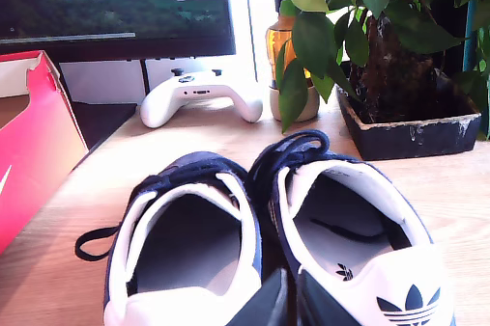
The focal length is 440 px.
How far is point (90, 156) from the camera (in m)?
0.506
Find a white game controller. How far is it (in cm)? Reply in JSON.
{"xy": [176, 92], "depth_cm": 57.0}
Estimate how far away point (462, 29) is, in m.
0.510
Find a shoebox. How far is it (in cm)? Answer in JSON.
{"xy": [28, 144], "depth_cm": 37.6}
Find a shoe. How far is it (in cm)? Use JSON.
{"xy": [350, 231], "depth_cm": 32.3}
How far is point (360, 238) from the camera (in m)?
0.315
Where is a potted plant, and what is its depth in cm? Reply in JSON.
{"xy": [404, 110], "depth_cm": 50.7}
